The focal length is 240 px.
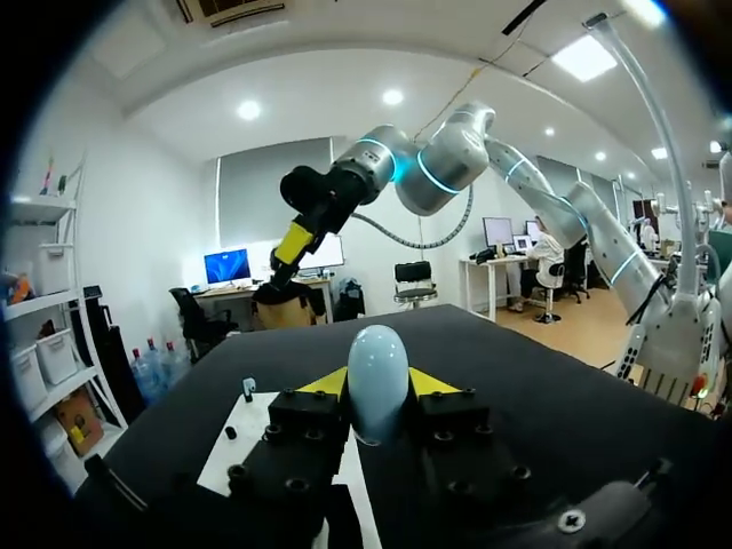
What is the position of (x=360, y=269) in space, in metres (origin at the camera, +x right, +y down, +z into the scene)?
(-0.198, -0.120, 2.876)

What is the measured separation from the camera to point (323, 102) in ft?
6.130

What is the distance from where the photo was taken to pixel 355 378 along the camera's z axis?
9.3cm

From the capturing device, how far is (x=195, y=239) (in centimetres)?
234.7

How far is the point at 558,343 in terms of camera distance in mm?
1614

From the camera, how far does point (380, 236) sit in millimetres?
2894

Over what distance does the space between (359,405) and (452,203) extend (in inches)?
119.61

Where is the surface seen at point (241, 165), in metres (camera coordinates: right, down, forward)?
(-1.777, -1.497, 2.541)

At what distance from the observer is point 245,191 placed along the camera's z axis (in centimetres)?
258.7

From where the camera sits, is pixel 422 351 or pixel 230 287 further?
pixel 230 287

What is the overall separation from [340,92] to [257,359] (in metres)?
2.328

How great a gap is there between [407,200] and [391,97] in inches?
89.64

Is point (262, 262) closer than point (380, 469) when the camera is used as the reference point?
No

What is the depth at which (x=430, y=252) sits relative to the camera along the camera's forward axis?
2.998m

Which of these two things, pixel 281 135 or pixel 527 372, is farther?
pixel 281 135

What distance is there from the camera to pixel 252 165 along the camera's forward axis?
2.568m

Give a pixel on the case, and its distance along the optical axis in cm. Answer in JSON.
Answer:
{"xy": [378, 383], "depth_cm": 8.9}

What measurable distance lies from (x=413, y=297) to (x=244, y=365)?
61.77 inches
